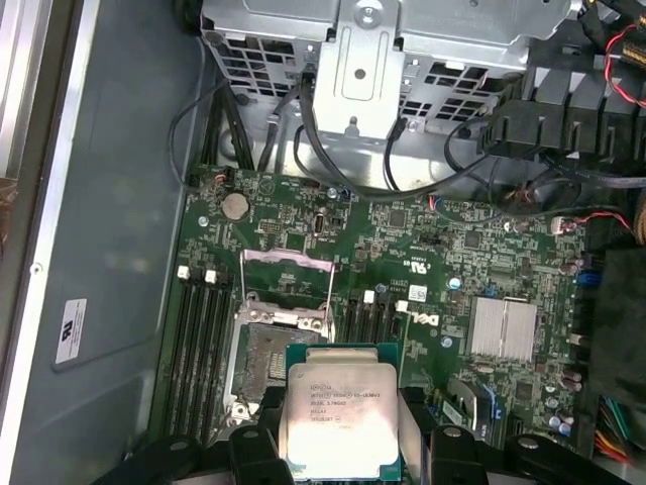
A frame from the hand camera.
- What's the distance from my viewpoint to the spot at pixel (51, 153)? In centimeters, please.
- 15.9 cm from the camera.
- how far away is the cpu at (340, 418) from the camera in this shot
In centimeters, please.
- Approximately 15.4 cm.
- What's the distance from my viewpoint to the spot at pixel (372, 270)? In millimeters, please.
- Somewhere near 302 mm.
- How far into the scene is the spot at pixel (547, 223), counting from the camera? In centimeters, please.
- Somewhere near 30.2 cm.
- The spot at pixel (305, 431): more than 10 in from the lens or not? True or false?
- false
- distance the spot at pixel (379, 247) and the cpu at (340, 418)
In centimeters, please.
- It's about 16.7 cm.
